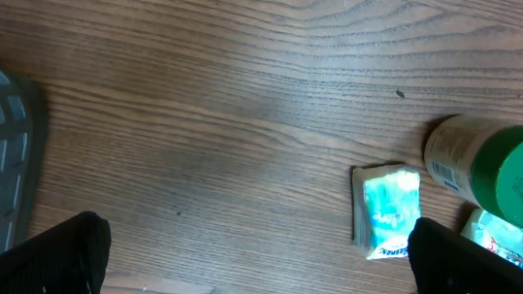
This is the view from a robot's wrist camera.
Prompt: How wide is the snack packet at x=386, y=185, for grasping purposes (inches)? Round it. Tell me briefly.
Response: roughly 2 inches

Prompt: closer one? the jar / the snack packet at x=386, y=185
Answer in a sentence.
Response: The closer one is the jar.

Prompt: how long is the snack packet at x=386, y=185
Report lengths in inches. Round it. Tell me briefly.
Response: Around 3 inches, longest side.

